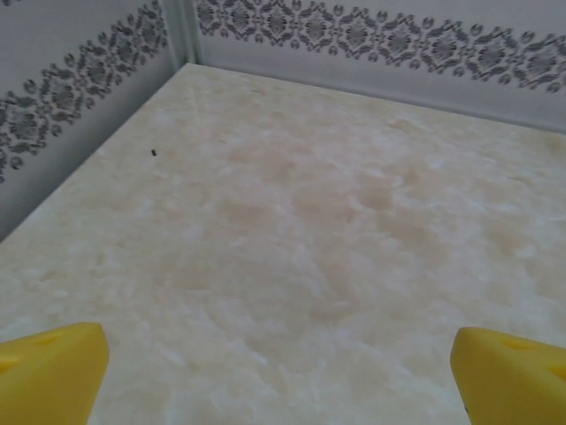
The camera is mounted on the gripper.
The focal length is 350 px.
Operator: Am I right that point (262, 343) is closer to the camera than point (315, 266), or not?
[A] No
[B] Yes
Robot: [B]
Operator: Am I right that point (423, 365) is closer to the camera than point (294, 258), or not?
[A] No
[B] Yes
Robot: [B]
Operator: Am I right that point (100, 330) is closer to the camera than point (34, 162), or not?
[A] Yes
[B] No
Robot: [A]
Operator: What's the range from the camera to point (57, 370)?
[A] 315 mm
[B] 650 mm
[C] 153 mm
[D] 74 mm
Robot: [D]
